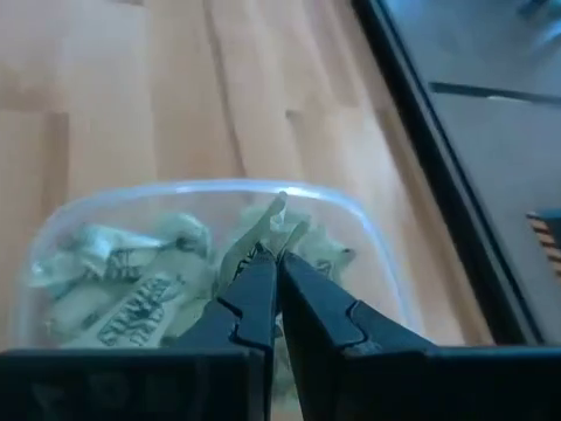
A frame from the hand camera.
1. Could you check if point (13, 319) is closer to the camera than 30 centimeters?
yes
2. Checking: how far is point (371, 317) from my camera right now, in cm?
6.9 centimeters
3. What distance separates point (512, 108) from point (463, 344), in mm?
2195 millimeters
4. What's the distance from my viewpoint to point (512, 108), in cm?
203.9 centimeters
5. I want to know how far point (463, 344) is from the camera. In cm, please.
22.5 centimeters
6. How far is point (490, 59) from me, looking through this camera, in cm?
220.0 centimeters
